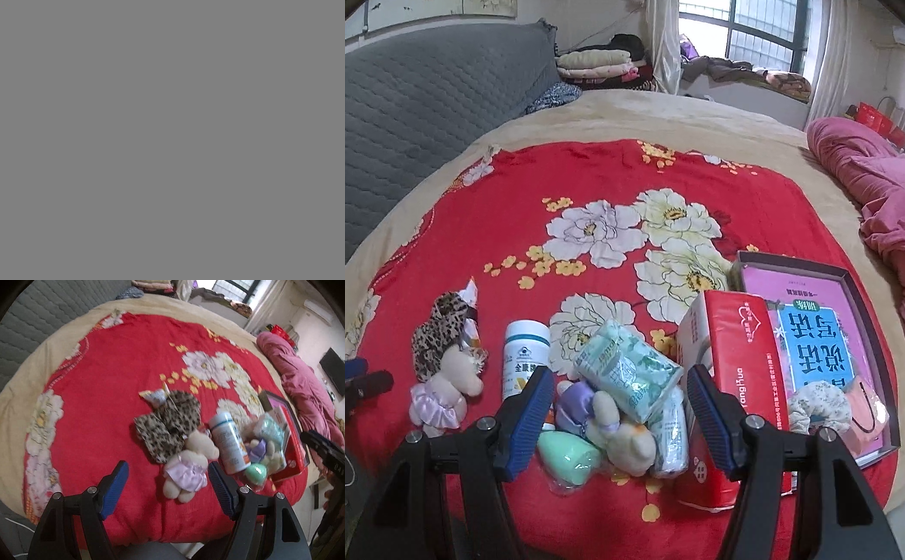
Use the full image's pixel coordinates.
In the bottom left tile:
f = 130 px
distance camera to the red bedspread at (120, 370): 263 millimetres
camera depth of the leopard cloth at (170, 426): 180 millimetres
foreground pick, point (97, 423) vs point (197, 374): point (97, 423)
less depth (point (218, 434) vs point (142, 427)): point (142, 427)
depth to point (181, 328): 476 millimetres
